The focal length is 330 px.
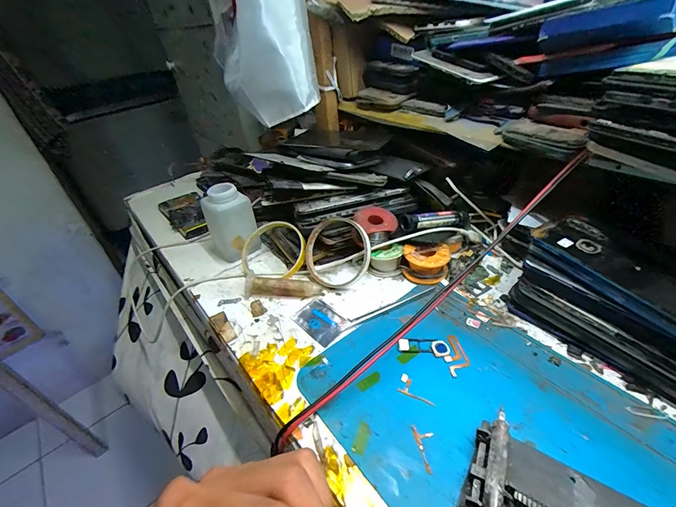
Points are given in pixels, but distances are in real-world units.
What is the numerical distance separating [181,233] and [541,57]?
52.4cm

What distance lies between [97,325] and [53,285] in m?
0.243

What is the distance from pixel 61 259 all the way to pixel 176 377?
117.6cm

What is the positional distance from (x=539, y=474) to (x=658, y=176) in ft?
0.757

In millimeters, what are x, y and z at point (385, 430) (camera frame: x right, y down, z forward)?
(38, 139, 260)

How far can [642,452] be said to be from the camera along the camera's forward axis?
0.770 ft

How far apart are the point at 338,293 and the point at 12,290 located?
146.9 centimetres

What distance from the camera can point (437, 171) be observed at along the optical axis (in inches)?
17.55

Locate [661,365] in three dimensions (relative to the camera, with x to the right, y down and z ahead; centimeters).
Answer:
(24.5, 8.5, 25.1)

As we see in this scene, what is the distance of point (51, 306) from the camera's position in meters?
1.327

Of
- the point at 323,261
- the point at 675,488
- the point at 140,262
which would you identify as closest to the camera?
the point at 675,488

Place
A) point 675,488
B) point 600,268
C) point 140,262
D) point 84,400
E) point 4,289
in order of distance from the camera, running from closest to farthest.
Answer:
1. point 675,488
2. point 600,268
3. point 140,262
4. point 4,289
5. point 84,400

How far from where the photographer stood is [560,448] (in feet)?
0.788

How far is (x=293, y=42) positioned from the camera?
40.5cm

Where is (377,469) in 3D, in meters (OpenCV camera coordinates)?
(0.029, 0.157, 0.240)

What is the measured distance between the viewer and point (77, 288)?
135.7 cm

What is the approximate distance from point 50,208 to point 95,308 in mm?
440

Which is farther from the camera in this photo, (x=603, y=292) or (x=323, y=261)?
(x=323, y=261)

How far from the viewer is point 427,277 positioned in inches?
15.33

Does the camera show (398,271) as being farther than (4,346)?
No

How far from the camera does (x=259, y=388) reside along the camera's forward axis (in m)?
0.301

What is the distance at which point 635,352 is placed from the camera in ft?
0.855

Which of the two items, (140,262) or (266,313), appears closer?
(266,313)
